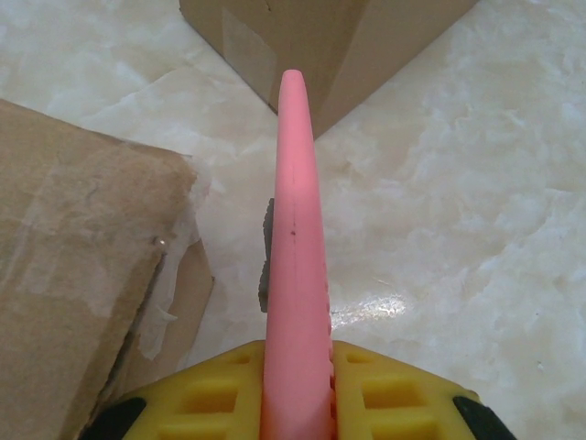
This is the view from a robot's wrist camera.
Tell me the distance from the camera to the pink flat blade seen at [295, 229]. No need to be exact. -> approx. 0.09 m
Is the spot at pixel [163, 53] farther from the camera than the spot at pixel [233, 335], or is it the other way around? -> the spot at pixel [163, 53]
Find the depth of the spot at pixel [511, 287]. No need to be exact. -> approx. 0.24 m
How far is the spot at pixel [233, 335] to the pink flat blade seen at [295, 229]? No need to be exact. -> approx. 0.14 m
Can you measure the spot at pixel [170, 405] to the spot at pixel [292, 294]? No need to be exact. -> approx. 0.03 m
